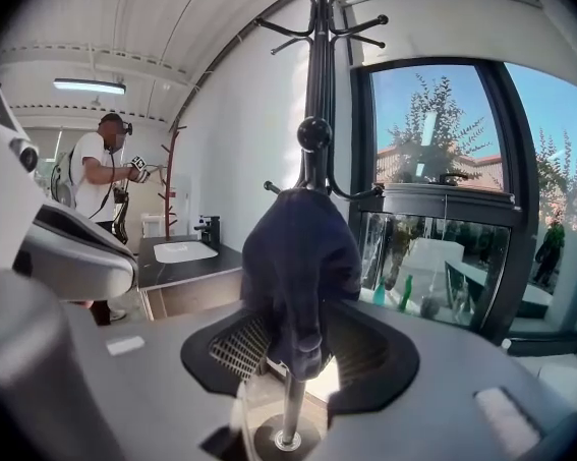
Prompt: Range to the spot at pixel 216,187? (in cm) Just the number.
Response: 94.5

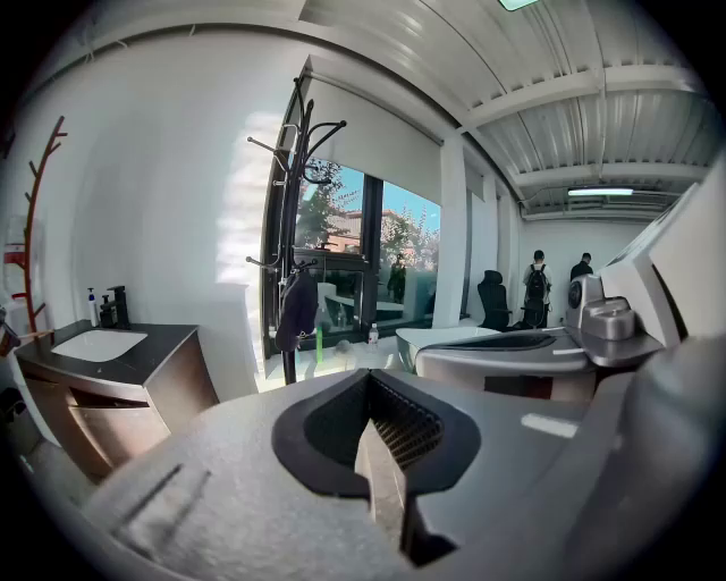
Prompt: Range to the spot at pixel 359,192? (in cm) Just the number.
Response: 122.1

